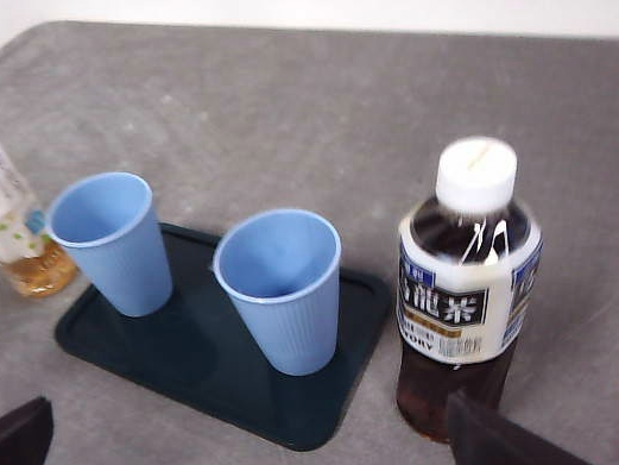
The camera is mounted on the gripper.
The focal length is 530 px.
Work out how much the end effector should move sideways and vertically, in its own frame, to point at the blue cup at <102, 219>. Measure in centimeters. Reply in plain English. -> The alignment correction needed for the blue cup at <102, 219> in the gripper's own frame is 12.3 cm to the left and 4.1 cm down.
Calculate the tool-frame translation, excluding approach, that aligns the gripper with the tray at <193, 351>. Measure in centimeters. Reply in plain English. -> To line the gripper up with the tray at <193, 351> in its own frame, it should move 4.5 cm to the left and 13.6 cm down.
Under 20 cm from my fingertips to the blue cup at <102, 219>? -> No.
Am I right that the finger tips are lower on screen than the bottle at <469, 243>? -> Yes.
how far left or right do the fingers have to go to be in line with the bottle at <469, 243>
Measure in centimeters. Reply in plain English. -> Compared with the fingertips, the bottle at <469, 243> sits off to the side by 9.9 cm to the right.
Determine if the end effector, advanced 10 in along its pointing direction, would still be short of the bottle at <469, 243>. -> No.
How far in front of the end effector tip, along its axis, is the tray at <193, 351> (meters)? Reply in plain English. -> For the fingertips to be even with the tray at <193, 351>, the arm must advance 0.281 m.
